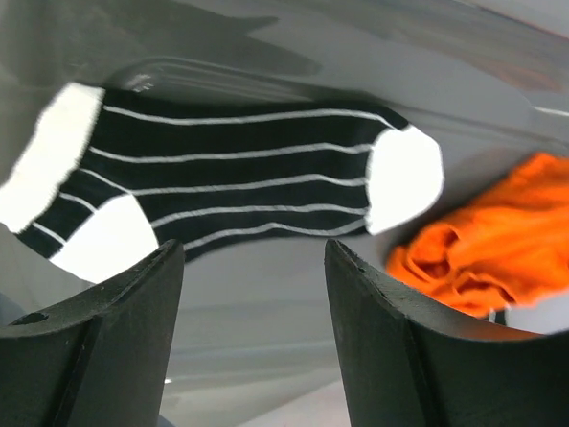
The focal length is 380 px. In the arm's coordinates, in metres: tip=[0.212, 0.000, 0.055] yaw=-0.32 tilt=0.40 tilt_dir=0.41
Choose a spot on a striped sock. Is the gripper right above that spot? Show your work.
Striped sock: pixel (206, 177)
Going straight down, the gripper lands at: (227, 192)
Error right in the image ≈ -0.010 m
Error up in the image ≈ 0.010 m
Image right, in the arm's axes = (cos(yaw), sin(yaw)) = (cos(-0.32), sin(-0.32)) = (0.949, -0.315)
Image up, in the arm's axes = (-sin(yaw), cos(yaw)) = (0.315, 0.949)
Move = error right × image right + error up × image up = -0.010 × (0.949, -0.315) + 0.010 × (0.315, 0.949) = (-0.006, 0.013) m
New position = tip + move = (0.212, 0.000) + (-0.006, 0.013) = (0.206, 0.013) m
Distance to move = √((-0.006)² + 0.013²) = 0.014 m
Lined up (within 0.02 m)? 0.014 < 0.02, so yes
